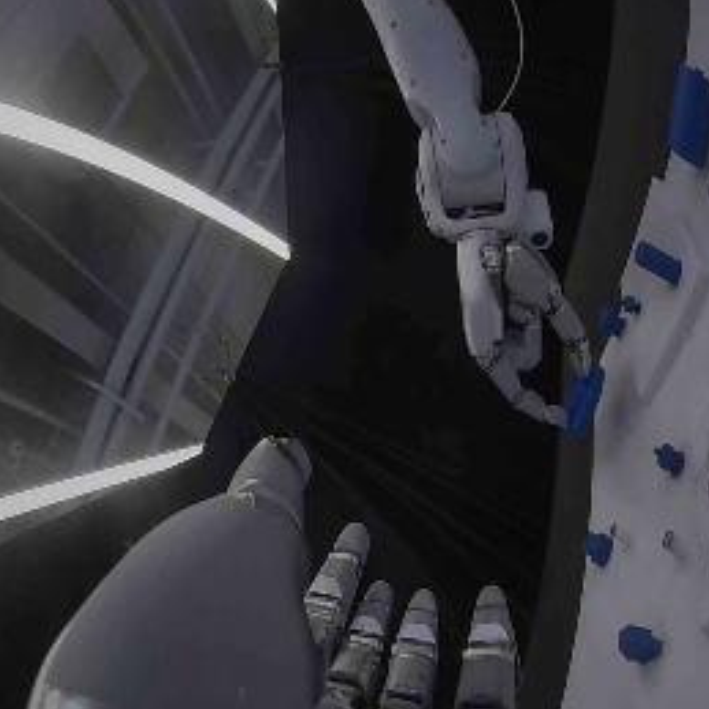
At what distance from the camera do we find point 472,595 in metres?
0.86

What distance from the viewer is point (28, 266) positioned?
164.0cm

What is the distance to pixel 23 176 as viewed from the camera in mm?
1559

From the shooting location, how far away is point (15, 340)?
62.45 inches

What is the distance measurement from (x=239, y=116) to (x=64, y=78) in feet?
4.58

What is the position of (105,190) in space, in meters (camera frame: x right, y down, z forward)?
(-1.569, -0.986, 2.108)

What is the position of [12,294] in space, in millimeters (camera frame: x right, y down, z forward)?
(-1860, -405, 1536)

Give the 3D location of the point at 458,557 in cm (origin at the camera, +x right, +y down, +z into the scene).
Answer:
(30.8, 42.7, 97.7)

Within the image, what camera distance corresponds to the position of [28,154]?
5.143ft

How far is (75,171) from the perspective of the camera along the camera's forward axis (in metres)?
1.88

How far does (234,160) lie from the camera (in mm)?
2842

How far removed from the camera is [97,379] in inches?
84.64

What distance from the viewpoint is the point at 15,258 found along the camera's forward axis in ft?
5.09
